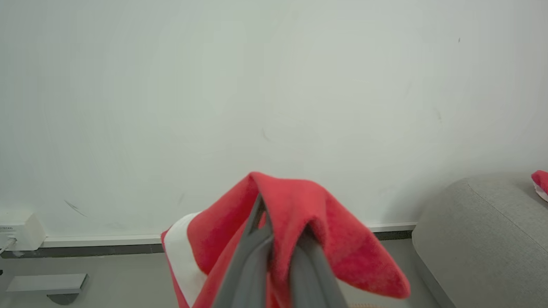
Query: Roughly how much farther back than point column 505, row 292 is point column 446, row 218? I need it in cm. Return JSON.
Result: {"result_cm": 15.2}
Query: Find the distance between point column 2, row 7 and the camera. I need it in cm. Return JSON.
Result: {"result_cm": 41.5}
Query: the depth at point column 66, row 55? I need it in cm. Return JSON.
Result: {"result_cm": 46.5}
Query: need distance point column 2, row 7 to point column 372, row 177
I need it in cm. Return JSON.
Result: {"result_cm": 84.9}
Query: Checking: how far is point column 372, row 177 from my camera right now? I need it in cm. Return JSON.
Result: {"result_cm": 70.4}
